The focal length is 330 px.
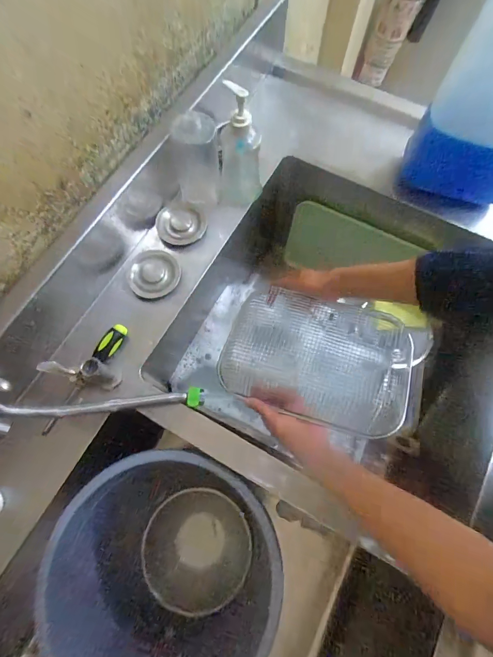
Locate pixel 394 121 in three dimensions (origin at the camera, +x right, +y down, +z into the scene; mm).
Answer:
(290, -408, 649)

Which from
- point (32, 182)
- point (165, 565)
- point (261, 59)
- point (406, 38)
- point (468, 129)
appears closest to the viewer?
point (32, 182)

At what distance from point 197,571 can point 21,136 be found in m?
0.726

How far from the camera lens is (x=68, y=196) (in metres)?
0.451

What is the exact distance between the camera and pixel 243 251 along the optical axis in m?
0.863

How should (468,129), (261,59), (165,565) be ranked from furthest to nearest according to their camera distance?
(261,59), (165,565), (468,129)

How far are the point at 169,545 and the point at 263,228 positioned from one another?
69.9 cm

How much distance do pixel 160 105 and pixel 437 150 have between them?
1.446 ft

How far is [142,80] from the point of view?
475 millimetres

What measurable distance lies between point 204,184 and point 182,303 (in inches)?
10.06

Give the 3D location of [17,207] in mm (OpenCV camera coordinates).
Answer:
(-278, -147, 402)

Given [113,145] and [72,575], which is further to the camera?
[72,575]

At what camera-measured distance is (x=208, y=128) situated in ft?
1.583

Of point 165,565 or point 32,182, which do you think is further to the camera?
point 165,565

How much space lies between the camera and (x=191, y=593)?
59.1 cm

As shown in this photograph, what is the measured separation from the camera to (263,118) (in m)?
0.654

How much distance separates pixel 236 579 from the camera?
24.42 inches

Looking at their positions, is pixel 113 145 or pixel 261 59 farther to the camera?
pixel 261 59

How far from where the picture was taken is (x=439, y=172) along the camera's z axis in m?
0.538

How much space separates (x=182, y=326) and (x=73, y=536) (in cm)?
41.2

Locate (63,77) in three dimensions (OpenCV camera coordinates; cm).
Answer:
(-21.0, -28.9, 38.0)

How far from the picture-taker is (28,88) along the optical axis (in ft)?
1.128

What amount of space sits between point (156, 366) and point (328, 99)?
2.099 ft
